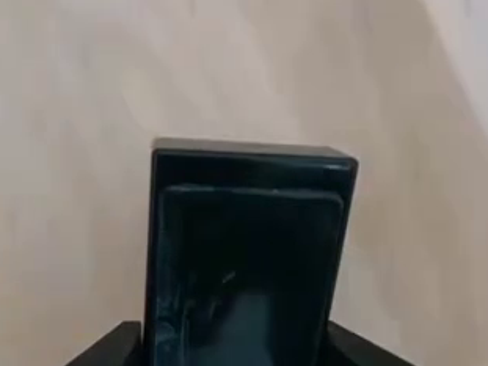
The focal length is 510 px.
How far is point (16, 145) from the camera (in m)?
0.138
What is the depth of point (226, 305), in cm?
9.4
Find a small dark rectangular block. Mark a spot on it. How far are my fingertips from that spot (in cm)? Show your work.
Where the fingertips would meet: at (226, 340), depth ≈ 10.9 cm
Small dark rectangular block: at (251, 201), depth ≈ 8.9 cm
Ahead = object depth − fingertip depth = 8.9 − 10.9 = -2.0 cm
Right of the fingertips ≈ 0.2 cm
Down from the fingertips ≈ -2.7 cm
Straight-line distance = √(ahead² + right² + down²) = √((-2.0)² + 0.2² + (-2.7)²) = 3.4 cm
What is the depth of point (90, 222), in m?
0.140
